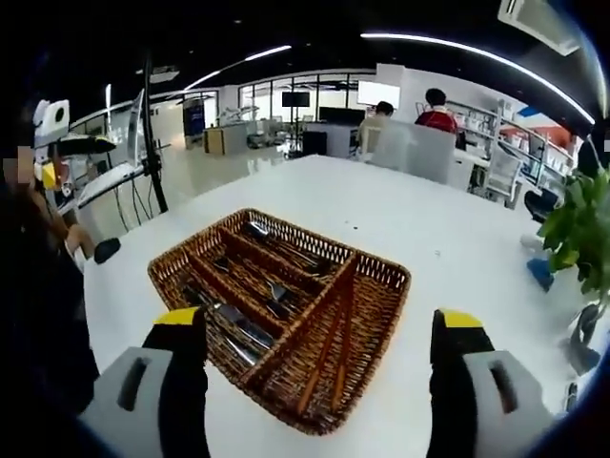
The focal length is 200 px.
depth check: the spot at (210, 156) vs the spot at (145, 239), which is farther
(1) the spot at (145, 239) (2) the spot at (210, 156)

(2) the spot at (210, 156)

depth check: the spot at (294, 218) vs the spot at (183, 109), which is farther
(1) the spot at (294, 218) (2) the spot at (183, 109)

(2) the spot at (183, 109)

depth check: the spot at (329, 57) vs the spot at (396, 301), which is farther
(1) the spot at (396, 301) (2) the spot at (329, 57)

(2) the spot at (329, 57)

